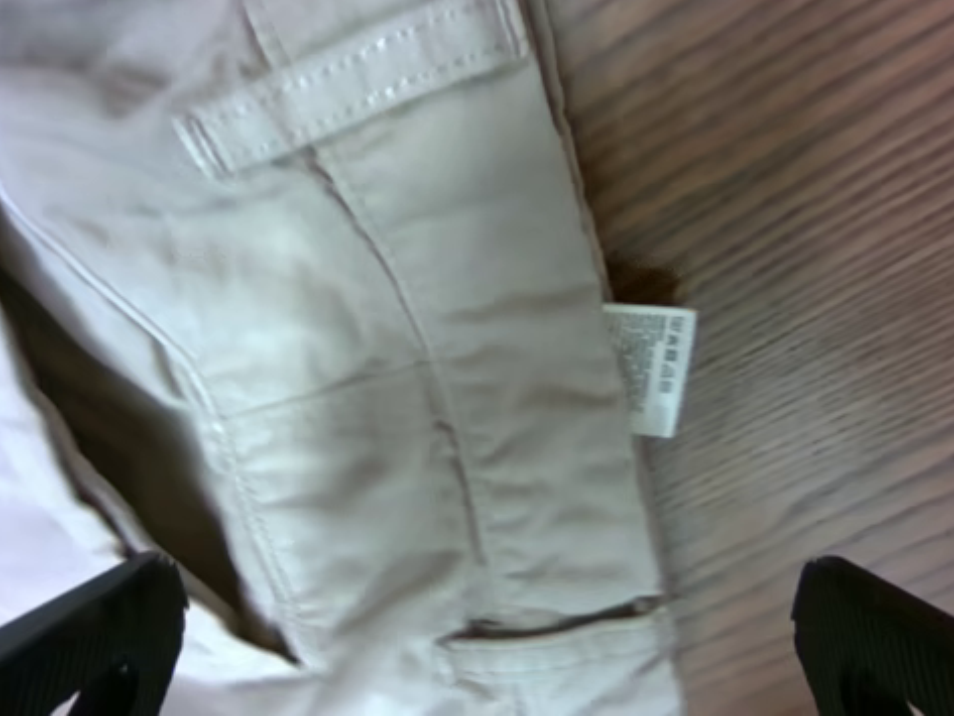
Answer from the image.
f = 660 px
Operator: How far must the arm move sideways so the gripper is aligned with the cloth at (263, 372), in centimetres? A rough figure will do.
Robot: left: 6 cm
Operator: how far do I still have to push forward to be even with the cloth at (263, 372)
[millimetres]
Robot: about 83 mm
